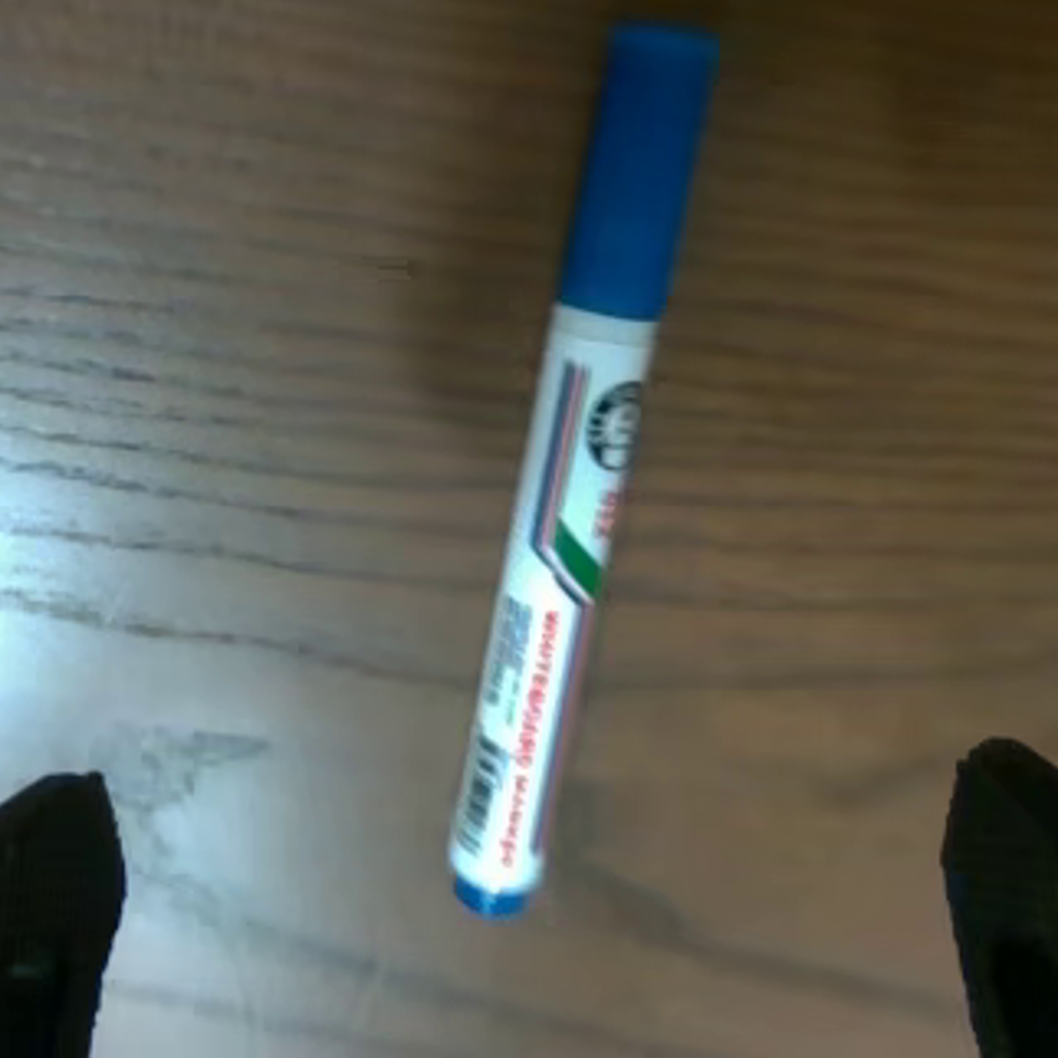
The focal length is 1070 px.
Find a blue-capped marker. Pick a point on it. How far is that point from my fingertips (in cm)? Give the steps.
Where the fingertips would meet: pixel (497, 854), depth ≈ 9.5 cm
Blue-capped marker: pixel (658, 70), depth ≈ 14.0 cm
Forward = object depth - fingertip depth = 14.0 - 9.5 = 4.5 cm
Right of the fingertips ≈ 2.1 cm
Down from the fingertips ≈ -8.6 cm
Total distance = √(forward² + right² + down²) = √(4.5² + 2.1² + (-8.6)²) = 9.9 cm
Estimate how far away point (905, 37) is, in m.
0.15
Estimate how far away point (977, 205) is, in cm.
16.2
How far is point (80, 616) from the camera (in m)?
0.17
